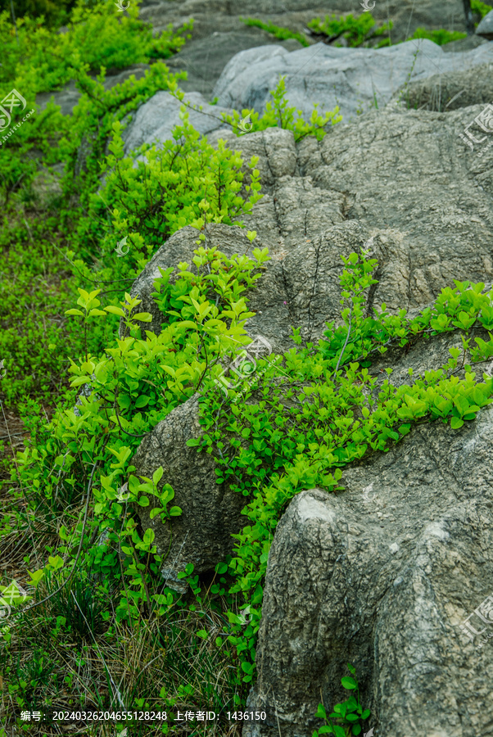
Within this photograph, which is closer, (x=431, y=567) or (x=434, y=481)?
(x=431, y=567)

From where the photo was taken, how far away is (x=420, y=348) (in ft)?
9.93

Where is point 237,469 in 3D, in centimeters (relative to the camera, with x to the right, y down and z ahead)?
(-5, 58, 285)

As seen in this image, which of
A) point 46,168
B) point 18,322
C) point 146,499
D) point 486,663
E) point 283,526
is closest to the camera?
point 486,663

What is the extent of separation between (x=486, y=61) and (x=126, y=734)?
8584mm

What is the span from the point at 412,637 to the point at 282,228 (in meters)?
3.21

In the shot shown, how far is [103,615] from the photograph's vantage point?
9.23 feet

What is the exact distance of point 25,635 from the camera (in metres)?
2.83

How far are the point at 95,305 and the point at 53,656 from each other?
2.00 metres

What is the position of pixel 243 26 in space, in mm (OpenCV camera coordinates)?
(-68, -8154, 11820)

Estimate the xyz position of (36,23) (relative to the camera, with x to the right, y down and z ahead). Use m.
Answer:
(-4.92, -8.09, 11.62)

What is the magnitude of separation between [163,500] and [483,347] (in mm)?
1895

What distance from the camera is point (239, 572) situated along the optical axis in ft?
8.64

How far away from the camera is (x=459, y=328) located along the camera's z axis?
2891mm

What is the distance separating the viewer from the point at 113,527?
2965 millimetres

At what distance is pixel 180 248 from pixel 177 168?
132 centimetres

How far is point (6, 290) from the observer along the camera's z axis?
224 inches

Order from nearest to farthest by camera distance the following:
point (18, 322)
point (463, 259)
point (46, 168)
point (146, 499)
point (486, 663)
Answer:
point (486, 663) < point (146, 499) < point (463, 259) < point (18, 322) < point (46, 168)

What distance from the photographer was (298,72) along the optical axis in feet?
23.3

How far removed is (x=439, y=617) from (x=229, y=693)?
1.28 meters

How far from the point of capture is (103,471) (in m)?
3.26

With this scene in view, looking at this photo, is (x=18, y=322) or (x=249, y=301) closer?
(x=249, y=301)

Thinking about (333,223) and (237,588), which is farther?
(333,223)
